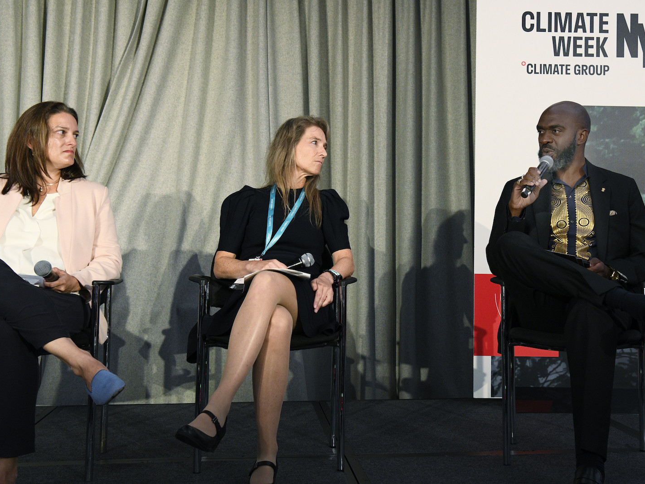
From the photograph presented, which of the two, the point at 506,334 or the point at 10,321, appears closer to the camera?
the point at 10,321

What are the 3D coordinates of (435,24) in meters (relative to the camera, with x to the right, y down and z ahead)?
(0.62, -1.19, 3.31)

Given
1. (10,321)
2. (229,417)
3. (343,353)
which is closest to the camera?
(10,321)

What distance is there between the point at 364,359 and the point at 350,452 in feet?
3.28

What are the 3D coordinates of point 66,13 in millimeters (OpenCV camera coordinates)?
(-1344, -1202, 3193)

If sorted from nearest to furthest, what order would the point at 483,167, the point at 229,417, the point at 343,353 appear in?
the point at 343,353 → the point at 229,417 → the point at 483,167

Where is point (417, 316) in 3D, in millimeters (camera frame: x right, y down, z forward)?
(521, 409, 3295)

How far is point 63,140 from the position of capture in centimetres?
228

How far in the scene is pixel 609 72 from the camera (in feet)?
10.8

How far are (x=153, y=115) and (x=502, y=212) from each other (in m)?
1.91

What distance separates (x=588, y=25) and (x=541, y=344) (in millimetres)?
2107

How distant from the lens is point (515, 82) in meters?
3.30

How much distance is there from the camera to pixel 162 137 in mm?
3216

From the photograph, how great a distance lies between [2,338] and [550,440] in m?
2.02

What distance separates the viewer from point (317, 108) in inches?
128

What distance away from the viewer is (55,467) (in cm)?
209

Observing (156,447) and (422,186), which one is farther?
(422,186)

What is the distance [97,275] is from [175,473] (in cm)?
74

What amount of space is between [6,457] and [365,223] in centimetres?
203

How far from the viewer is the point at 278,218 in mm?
2381

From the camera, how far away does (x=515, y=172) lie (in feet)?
10.8

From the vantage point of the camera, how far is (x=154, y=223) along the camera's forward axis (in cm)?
318
